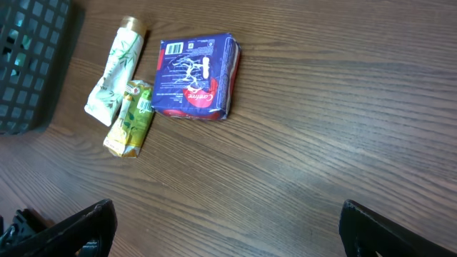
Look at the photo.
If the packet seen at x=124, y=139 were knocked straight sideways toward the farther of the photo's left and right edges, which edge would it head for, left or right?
Right
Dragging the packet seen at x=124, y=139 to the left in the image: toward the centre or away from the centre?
Away from the centre
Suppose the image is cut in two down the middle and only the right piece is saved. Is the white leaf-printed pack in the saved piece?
No
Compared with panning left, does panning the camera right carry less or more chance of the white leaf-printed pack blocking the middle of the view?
Less
